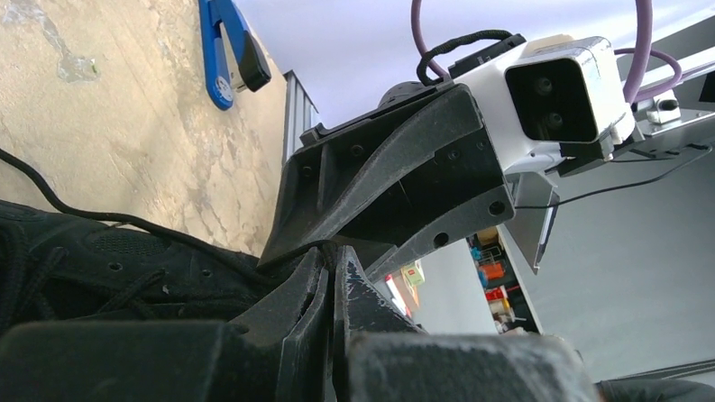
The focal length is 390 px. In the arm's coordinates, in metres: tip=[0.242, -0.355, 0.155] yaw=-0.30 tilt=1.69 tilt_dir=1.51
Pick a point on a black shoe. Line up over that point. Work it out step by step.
Black shoe: at (60, 267)
Going straight down, the gripper lands at: (58, 357)
Gap right in the image ≈ -0.036 m
Gap up in the image ≈ 0.013 m
Image right, in the arm's axes = (cos(yaw), sin(yaw)) = (cos(-0.30), sin(-0.30)) = (0.955, -0.296)
Image up, in the arm's axes = (-sin(yaw), cos(yaw)) = (0.296, 0.955)
Move = gap right × image right + gap up × image up = -0.036 × (0.955, -0.296) + 0.013 × (0.296, 0.955) = (-0.031, 0.023) m
Target = tip + move = (0.242, -0.355) + (-0.031, 0.023) = (0.211, -0.332) m
Distance to move = √((-0.031)² + 0.023²) = 0.039 m
Lined up already (within 0.02 m)? 0.039 ≥ 0.02, so no
